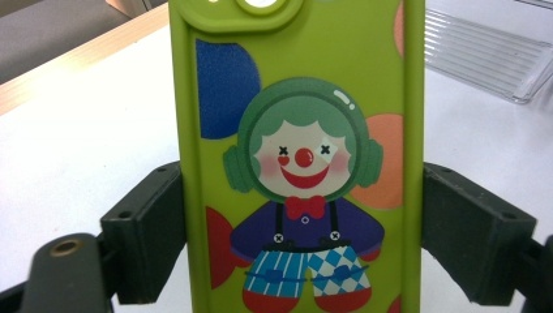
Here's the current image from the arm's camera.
Give the pixel coordinates of a clown. Answer: [303, 176]
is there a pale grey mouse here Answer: No
Give the depth of the spot at [425, 292] relative to the camera. Answer: 6.3 inches
please estimate depth for the spot at [63, 78] Answer: 13.1 inches
